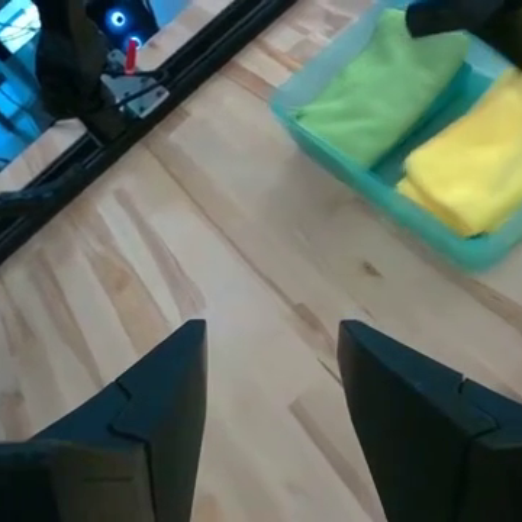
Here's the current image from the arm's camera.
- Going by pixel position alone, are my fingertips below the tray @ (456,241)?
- Yes.
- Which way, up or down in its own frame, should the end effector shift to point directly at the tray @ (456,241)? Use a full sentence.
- For pointing at the tray @ (456,241), the required vertical shift in the gripper's own frame is down.
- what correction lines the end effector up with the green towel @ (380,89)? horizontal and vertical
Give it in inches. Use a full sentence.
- Aiming the tool tip at the green towel @ (380,89) without moving forward requires 4.6 inches to the right and 2.0 inches up.
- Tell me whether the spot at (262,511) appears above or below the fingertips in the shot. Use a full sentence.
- The spot at (262,511) appears below the fingertips in the shot.
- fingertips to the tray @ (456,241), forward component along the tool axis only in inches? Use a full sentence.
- In the gripper's forward direction, the gap from the tips to the tray @ (456,241) measures 9.2 inches.
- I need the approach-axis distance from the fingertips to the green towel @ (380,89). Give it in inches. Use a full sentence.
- In the gripper's forward direction, the gap from the tips to the green towel @ (380,89) measures 14.3 inches.
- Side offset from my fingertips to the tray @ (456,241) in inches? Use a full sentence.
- For the fingers to line up with the tray @ (456,241), the hand should shift 5.8 inches to the right.
